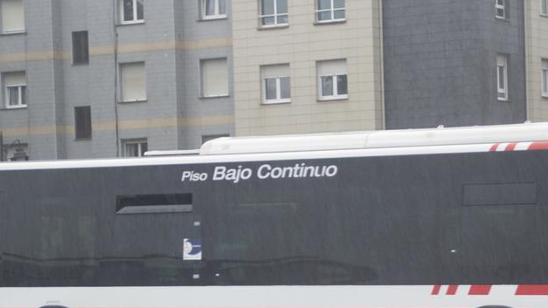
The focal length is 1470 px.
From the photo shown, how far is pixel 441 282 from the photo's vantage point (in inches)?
674

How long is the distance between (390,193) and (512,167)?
5.17 ft

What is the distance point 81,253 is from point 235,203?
2.28 m

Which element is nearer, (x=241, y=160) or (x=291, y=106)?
(x=241, y=160)

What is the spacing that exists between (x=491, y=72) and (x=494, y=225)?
32.0 m

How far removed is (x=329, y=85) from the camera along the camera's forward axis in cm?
5018

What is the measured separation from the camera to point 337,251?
58.6 ft

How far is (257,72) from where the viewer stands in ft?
169

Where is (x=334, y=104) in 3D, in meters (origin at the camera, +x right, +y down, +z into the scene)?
(2.04, -1.68, 49.87)

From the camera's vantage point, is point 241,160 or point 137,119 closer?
point 241,160

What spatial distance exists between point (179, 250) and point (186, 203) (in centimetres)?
62

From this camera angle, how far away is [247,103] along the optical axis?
51.7 metres

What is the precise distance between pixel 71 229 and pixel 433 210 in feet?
16.6

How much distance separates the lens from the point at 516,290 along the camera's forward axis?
16633 millimetres

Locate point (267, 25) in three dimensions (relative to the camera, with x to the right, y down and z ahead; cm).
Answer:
(-21, -445, 5127)

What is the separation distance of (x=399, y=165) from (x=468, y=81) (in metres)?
30.4

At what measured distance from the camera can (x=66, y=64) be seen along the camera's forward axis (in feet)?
183

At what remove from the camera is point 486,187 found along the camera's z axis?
17.1m

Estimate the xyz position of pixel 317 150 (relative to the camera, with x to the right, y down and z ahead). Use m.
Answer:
(0.54, -0.04, 18.35)

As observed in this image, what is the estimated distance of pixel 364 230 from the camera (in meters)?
17.8

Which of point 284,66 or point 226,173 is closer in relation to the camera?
point 226,173
